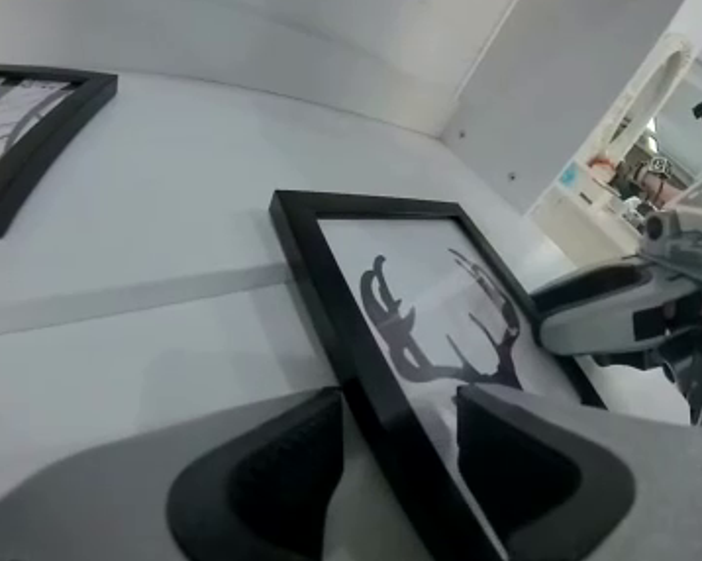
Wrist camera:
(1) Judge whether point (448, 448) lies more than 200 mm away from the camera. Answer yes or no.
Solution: no
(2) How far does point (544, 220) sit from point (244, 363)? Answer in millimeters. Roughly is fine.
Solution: 1027 mm
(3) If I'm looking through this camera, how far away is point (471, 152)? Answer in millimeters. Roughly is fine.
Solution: 441 mm
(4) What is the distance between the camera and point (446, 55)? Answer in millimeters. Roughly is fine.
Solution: 367 mm
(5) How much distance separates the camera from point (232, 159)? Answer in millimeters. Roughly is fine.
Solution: 182 mm
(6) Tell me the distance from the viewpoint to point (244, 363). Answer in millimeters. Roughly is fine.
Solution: 104 mm
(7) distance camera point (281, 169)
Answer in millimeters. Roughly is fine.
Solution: 198 mm
